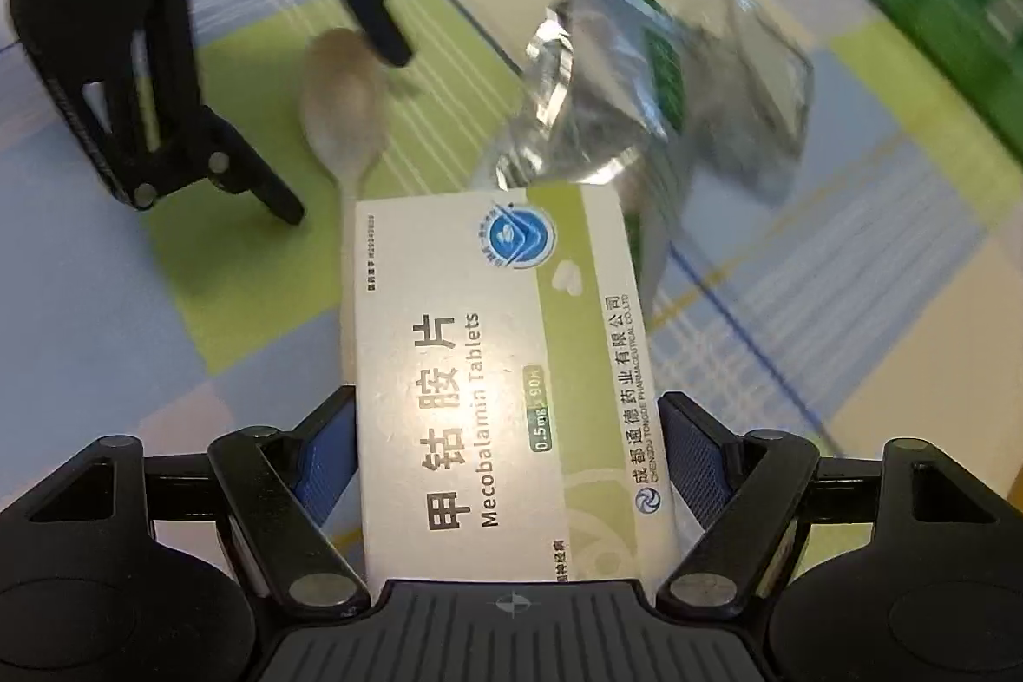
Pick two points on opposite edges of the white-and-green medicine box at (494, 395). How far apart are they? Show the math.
True size: about 5.9 cm
Edge pixels: (358, 407), (654, 382)
Size in pixels = sqrt((654 - 358)^2 + (407 - 382)^2) = 297 px
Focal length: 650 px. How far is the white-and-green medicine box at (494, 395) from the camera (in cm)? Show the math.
Distance from the camera = focal length * true size / size in pixels = 650 * 5.9 / 297 = 12.9 cm
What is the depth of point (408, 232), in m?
0.15
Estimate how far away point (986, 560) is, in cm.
5.2
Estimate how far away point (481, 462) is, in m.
0.12
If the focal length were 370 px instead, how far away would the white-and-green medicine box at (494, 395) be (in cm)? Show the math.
Distance from the camera = focal length * true size / size in pixels = 370 * 5.9 / 297 = 7.4 cm
